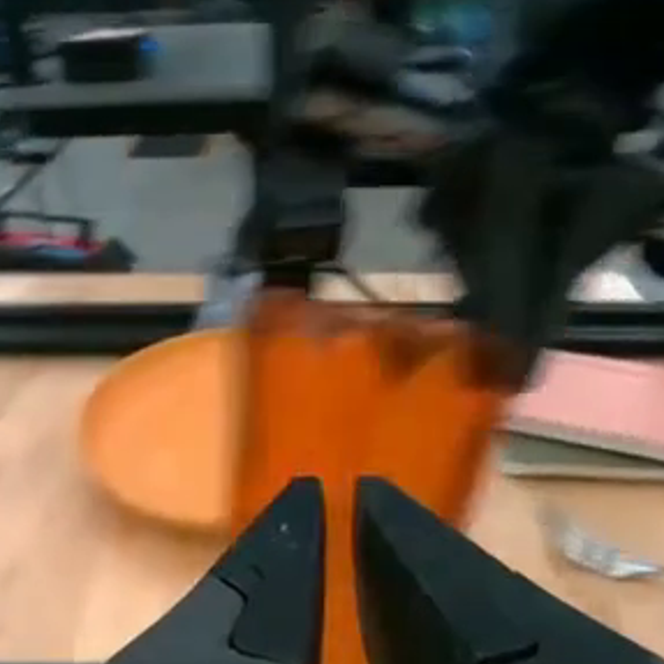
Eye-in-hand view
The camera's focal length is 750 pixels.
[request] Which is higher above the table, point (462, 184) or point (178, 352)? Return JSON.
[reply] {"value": "point (462, 184)"}
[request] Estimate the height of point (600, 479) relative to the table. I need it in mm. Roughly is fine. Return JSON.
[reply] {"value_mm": 0}
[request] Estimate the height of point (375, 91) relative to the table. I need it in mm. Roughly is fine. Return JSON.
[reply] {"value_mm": 294}
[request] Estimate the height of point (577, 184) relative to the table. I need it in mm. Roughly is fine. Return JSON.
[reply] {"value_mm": 269}
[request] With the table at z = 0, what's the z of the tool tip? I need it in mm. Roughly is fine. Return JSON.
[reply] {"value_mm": 272}
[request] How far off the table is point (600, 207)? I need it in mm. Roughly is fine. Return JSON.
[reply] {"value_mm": 263}
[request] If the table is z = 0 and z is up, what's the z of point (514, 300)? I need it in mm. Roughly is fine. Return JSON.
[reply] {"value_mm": 243}
